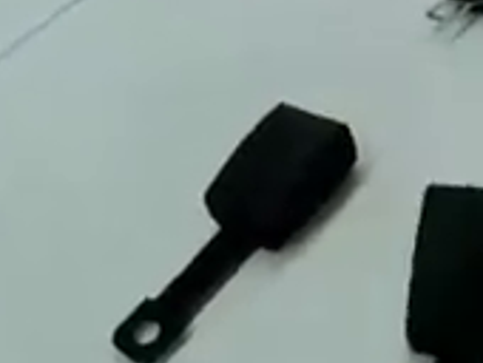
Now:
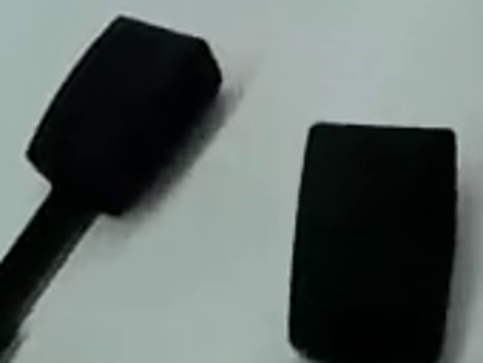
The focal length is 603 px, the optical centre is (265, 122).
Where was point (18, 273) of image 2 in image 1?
[189, 286]
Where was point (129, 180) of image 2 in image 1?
[284, 224]
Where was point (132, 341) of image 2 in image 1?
[281, 338]
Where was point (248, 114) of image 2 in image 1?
[376, 182]
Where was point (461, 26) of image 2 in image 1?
out of view
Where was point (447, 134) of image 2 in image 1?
out of view
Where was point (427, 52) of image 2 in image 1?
out of view
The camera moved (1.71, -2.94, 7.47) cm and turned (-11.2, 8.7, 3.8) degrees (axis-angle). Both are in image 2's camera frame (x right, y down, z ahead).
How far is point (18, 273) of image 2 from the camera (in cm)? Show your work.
Same point in image 1: (189, 286)
Lens distortion: too large to triangulate
Depth by eye ~ 20.4 cm
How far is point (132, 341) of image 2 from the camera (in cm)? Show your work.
Same point in image 1: (281, 338)
Lens distortion: too large to triangulate
Depth by eye ~ 19.0 cm
